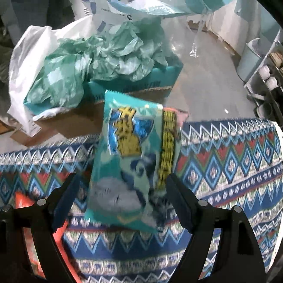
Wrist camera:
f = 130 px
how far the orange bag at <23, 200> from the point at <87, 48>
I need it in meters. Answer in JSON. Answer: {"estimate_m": 0.252}
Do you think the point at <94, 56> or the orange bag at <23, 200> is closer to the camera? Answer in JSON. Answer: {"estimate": "orange bag at <23, 200>"}
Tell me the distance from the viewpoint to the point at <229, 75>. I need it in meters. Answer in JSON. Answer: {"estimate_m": 0.787}
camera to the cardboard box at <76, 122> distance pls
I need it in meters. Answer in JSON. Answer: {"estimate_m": 0.291}
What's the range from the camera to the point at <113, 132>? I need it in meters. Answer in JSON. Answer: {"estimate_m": 0.136}
